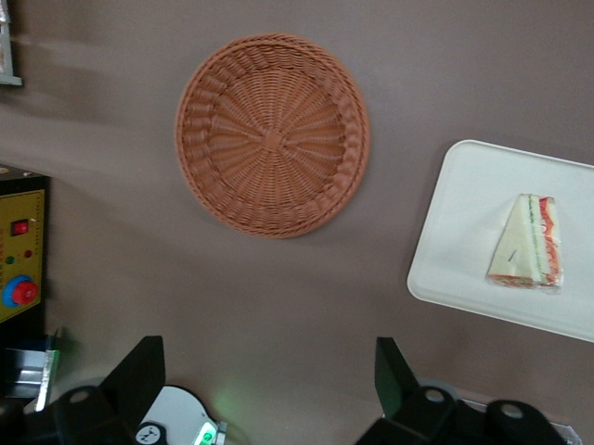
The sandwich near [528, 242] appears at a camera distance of 51 cm.
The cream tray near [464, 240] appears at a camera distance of 57 cm.
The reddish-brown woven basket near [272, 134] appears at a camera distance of 57 cm.
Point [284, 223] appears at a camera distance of 57 cm.
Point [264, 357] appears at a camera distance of 68 cm.
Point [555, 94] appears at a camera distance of 51 cm.
